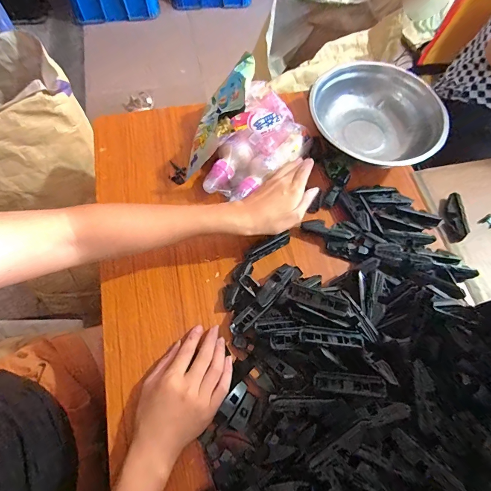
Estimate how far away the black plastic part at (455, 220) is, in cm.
48.4
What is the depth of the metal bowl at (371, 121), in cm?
51.0
